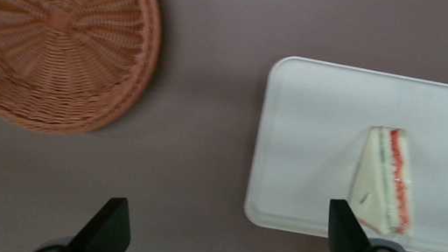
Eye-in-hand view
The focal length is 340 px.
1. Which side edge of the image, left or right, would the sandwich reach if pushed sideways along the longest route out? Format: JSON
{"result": "left"}
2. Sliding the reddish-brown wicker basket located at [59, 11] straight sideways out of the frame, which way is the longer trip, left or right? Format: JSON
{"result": "right"}
